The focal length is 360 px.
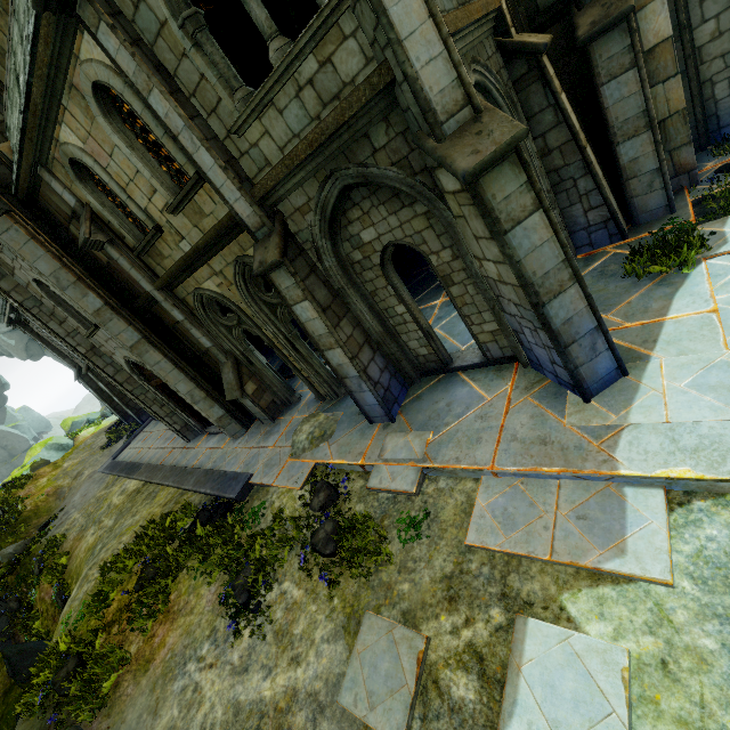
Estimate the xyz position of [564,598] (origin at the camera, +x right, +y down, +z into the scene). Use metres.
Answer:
(2.14, 2.51, 3.93)

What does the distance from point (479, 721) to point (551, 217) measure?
5.44 meters

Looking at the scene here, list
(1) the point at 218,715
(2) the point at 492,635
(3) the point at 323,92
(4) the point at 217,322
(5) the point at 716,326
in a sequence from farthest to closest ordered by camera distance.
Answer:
(4) the point at 217,322
(1) the point at 218,715
(5) the point at 716,326
(3) the point at 323,92
(2) the point at 492,635

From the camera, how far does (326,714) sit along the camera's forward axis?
4617 mm

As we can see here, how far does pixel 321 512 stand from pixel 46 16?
899 centimetres

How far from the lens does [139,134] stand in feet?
21.5

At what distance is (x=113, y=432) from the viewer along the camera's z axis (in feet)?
80.7

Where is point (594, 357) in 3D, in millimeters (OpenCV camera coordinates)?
(3175, -102, 5043)

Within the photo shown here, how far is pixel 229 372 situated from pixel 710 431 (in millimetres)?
10059

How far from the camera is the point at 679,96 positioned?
22.3 ft

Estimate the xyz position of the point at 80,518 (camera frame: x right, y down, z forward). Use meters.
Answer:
(-12.66, 6.82, 16.23)

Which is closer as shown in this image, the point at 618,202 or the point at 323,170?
the point at 323,170

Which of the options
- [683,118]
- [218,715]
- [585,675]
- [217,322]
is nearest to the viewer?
[585,675]

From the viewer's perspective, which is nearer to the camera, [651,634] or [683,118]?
[651,634]

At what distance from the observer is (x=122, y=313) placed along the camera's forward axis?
1003cm

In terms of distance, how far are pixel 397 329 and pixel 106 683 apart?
8.96 metres

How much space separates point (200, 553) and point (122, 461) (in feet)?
42.7

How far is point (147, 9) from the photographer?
15.8 feet

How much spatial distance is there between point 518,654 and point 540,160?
795 cm

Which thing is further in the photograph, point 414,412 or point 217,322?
point 217,322

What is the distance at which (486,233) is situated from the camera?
4527 mm

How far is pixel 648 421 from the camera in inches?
179

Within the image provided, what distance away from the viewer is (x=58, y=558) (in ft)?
47.1
